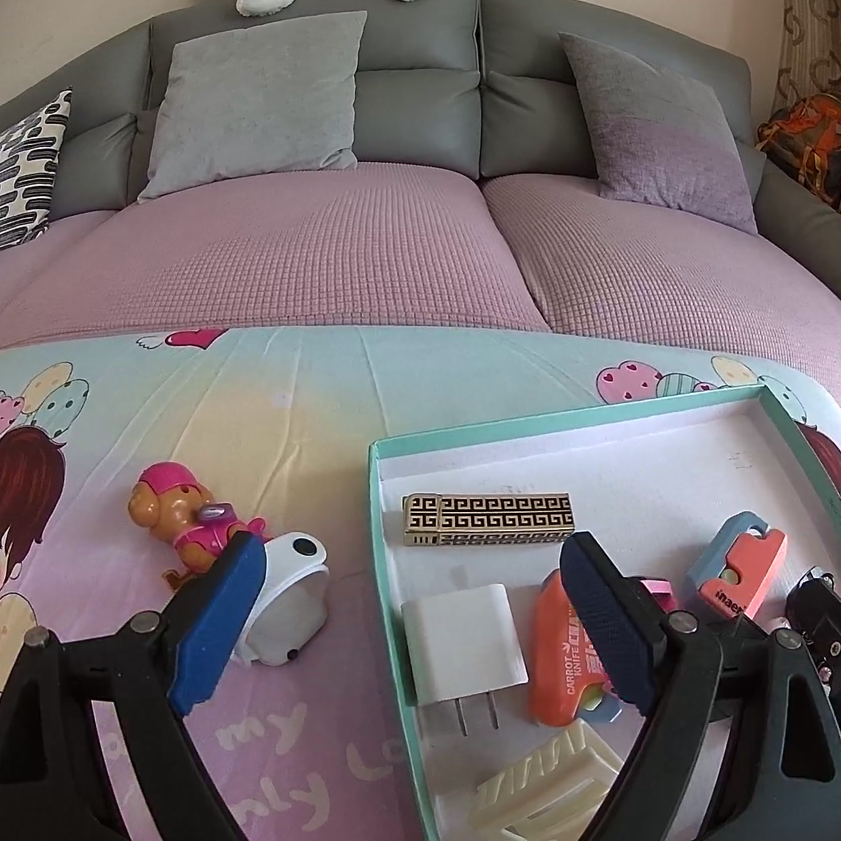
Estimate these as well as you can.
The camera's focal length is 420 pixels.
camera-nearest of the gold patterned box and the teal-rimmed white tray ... the gold patterned box
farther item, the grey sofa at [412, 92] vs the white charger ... the grey sofa
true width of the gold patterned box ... 23mm
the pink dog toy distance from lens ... 172mm
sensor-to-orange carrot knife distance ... 134mm
